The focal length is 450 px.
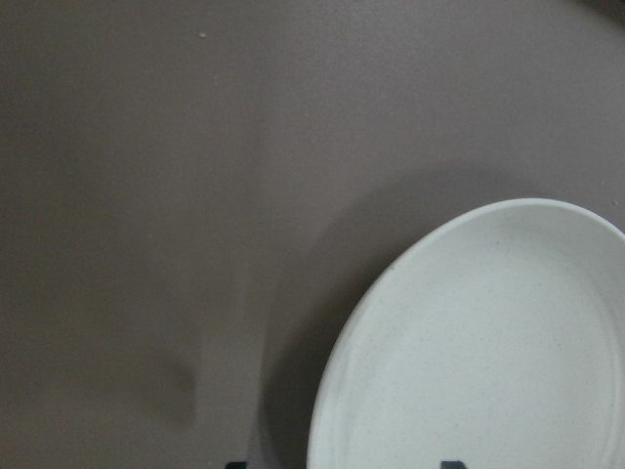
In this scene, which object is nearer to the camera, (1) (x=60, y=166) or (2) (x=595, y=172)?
(1) (x=60, y=166)

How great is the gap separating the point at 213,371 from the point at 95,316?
48 mm

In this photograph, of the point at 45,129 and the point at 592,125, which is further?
the point at 592,125

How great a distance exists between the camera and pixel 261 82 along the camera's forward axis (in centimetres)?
17.9

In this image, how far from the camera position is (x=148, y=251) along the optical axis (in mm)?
166

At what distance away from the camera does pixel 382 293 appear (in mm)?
180

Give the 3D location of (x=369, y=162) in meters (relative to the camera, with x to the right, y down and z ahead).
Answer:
(0.024, -0.032, 0.195)

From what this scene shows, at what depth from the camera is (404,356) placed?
197 millimetres

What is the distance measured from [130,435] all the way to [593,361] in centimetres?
22.3

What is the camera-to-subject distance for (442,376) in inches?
8.04

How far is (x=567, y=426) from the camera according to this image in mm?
230

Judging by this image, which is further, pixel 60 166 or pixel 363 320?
pixel 363 320

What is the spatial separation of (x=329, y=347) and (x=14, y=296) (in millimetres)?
117

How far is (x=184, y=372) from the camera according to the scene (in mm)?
171

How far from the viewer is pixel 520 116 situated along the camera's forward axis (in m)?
0.222

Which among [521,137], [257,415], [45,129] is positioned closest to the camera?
[45,129]

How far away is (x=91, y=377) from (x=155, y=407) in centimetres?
2.5

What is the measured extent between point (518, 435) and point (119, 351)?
186mm

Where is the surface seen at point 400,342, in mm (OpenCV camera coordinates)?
(38, 45, 195)

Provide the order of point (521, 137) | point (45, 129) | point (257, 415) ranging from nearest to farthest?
point (45, 129) < point (257, 415) < point (521, 137)

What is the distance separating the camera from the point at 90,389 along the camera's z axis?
16.0cm

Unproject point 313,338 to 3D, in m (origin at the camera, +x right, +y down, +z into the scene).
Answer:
(0.000, 0.042, 0.188)
